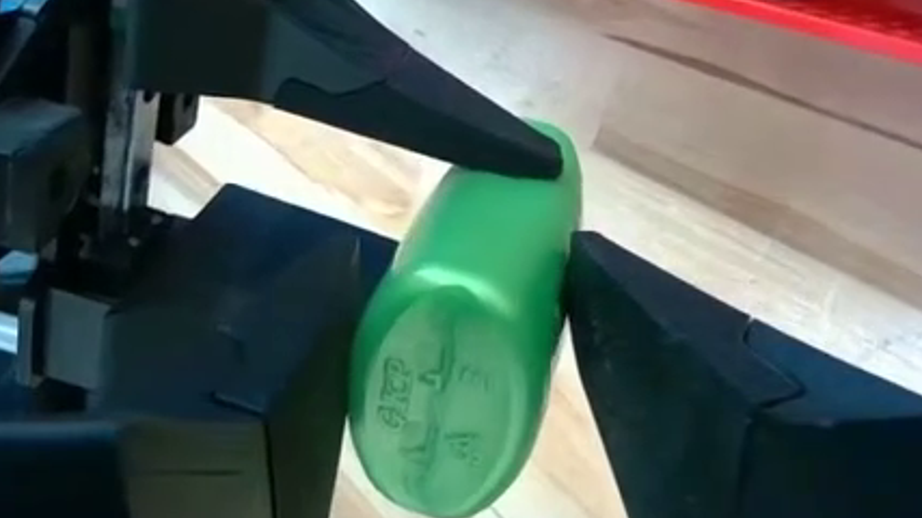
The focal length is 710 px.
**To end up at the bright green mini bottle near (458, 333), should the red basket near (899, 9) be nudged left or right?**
left

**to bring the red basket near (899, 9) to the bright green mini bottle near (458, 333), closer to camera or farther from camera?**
closer

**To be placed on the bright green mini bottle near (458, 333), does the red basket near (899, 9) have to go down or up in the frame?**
down

